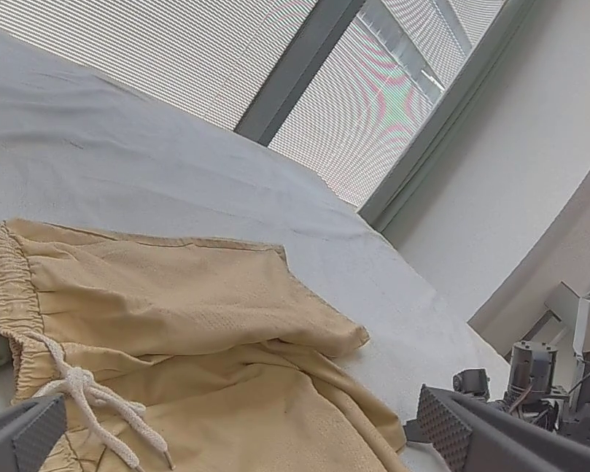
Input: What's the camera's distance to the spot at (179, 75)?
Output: 126cm.
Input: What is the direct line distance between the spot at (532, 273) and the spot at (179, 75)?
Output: 241cm.
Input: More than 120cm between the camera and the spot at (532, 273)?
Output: Yes.
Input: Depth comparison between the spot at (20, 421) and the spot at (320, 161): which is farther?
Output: The spot at (320, 161).
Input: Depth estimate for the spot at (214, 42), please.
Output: 126cm.
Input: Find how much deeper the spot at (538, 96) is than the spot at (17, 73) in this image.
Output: 130cm.
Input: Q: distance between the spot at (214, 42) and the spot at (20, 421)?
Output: 143cm.
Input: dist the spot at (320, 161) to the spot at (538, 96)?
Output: 130cm.
